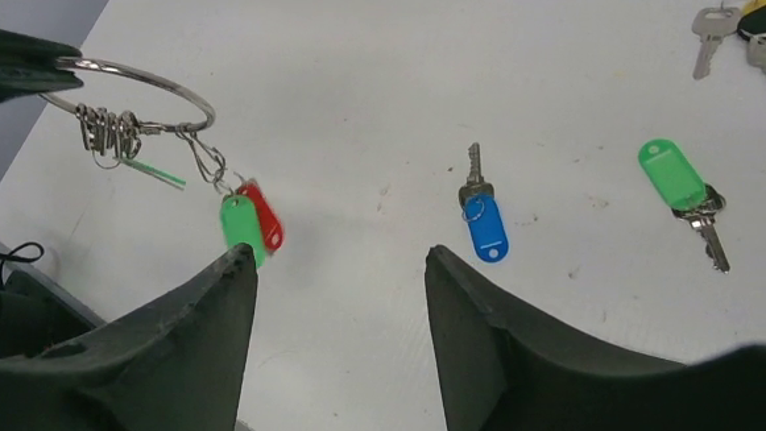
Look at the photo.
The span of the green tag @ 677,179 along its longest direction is 1.9 inches.
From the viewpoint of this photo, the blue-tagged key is 13.8 inches away.
